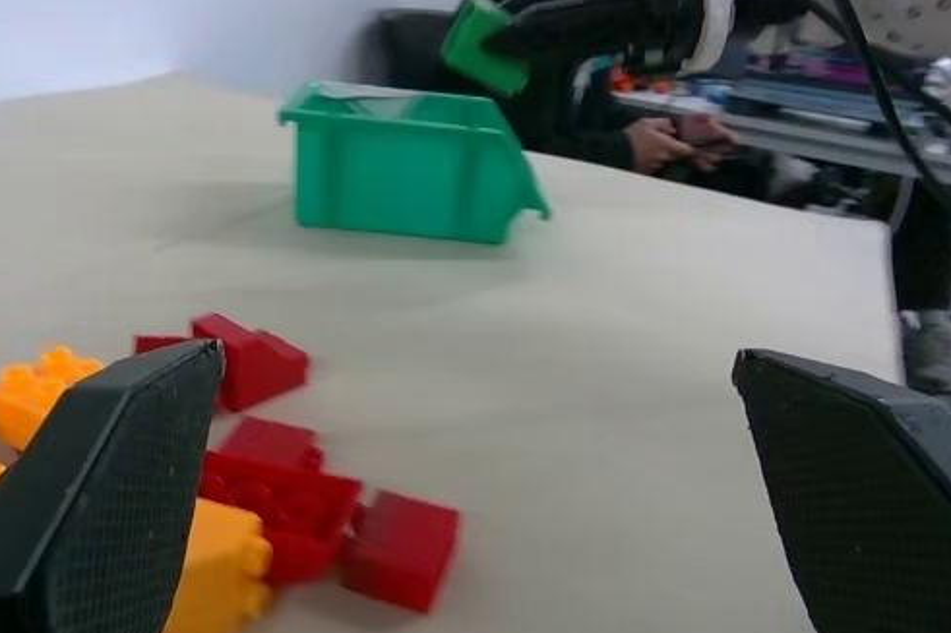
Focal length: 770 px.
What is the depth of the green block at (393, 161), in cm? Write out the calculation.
Actual span ≈ 14.4 cm
Edge pixels: (297, 152), (532, 174)
Span in pixels = √((532 − 297)² + (174 − 152)²) = 236 px
Depth = focal length × actual span ÷ span in pixels = 770 × 14.4 ÷ 236 = 47.0 cm
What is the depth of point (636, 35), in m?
0.359
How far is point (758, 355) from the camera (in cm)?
10.1
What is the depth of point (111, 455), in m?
0.068
